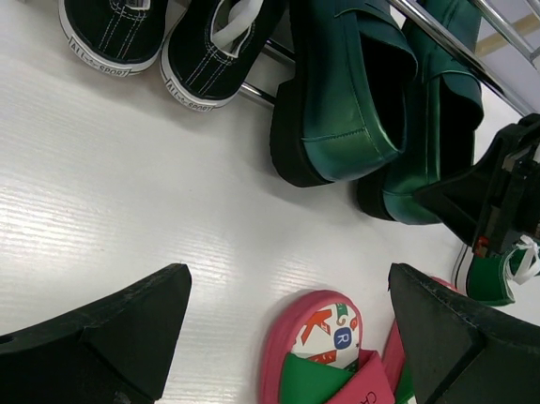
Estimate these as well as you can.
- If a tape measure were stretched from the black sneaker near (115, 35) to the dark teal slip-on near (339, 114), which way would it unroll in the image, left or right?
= right
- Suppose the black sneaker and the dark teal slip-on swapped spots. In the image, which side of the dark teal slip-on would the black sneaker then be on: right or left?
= right
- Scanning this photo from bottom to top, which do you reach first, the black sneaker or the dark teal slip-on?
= the dark teal slip-on
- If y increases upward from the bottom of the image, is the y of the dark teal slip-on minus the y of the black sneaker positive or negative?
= negative
